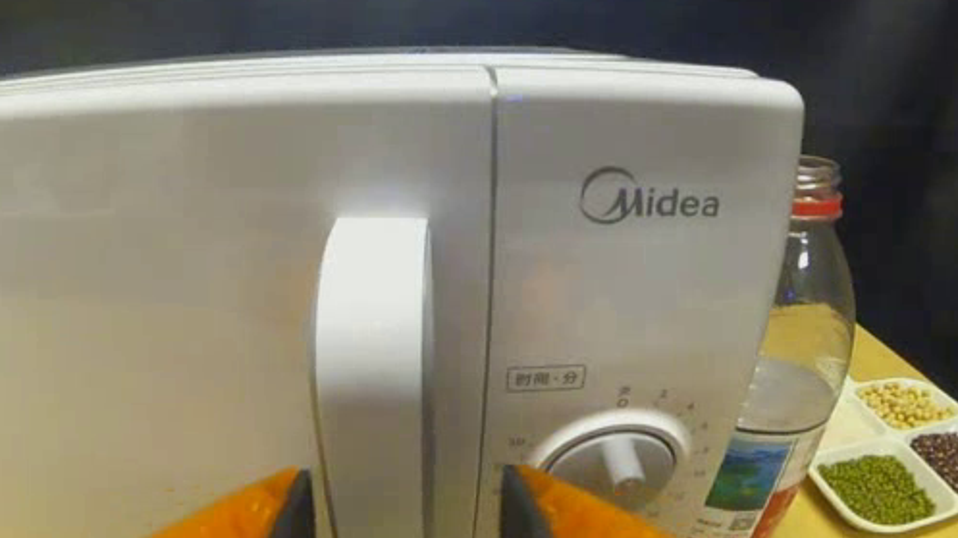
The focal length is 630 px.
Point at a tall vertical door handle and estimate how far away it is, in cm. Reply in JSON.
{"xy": [374, 415], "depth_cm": 10.8}
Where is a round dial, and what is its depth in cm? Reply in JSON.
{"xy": [615, 457], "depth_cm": 14.0}
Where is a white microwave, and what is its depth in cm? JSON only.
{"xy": [245, 319], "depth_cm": 13.0}
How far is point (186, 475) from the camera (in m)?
0.148
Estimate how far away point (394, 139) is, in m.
0.117
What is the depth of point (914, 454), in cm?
26.1
